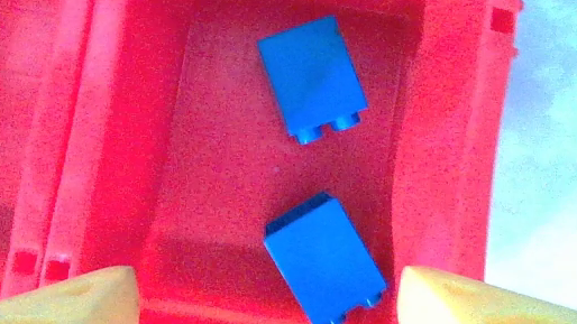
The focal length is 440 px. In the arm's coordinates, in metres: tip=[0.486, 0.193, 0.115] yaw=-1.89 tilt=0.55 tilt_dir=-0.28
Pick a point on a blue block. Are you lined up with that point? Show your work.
Blue block: at (324, 262)
Where the gripper would land: (272, 237)
Error right in the image ≈ 0.020 m
Error up in the image ≈ -0.009 m
Image right, in the arm's axes = (cos(yaw), sin(yaw)) = (cos(-1.89), sin(-1.89)) = (-0.314, -0.949)
Image up, in the arm's axes = (-sin(yaw), cos(yaw)) = (0.949, -0.314)
Move = error right · image right + error up · image up = 0.020 · (-0.314, -0.949) + (-0.009) · (0.949, -0.314) = (-0.015, -0.016) m
Target = tip + move = (0.486, 0.193) + (-0.015, -0.016) = (0.471, 0.177) m
Length of the move = √((-0.015)² + (-0.016)²) = 0.022 m
Lined up (within 0.02 m)? 0.022 ≥ 0.02, so no
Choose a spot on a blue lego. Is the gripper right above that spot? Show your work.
Blue lego: at (309, 67)
Where the gripper would land: (272, 237)
Error right in the image ≈ 0.015 m
Error up in the image ≈ 0.064 m
Image right, in the arm's axes = (cos(yaw), sin(yaw)) = (cos(-1.89), sin(-1.89)) = (-0.314, -0.949)
Image up, in the arm's axes = (-sin(yaw), cos(yaw)) = (0.949, -0.314)
Move = error right · image right + error up · image up = 0.015 · (-0.314, -0.949) + 0.064 · (0.949, -0.314) = (0.056, -0.034) m
Target = tip + move = (0.486, 0.193) + (0.056, -0.034) = (0.542, 0.159) m
Length of the move = √(0.056² + (-0.034)²) = 0.066 m
Lined up (within 0.02 m)? 0.066 ≥ 0.02, so no
